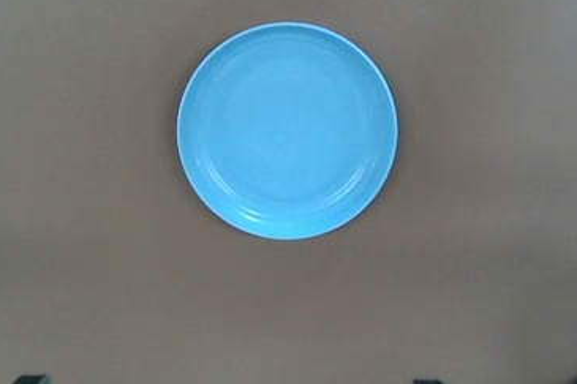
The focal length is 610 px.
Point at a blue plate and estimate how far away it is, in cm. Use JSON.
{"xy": [285, 112], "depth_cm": 56.6}
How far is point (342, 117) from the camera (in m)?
0.57
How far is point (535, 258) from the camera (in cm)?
60.3
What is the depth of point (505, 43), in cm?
55.4
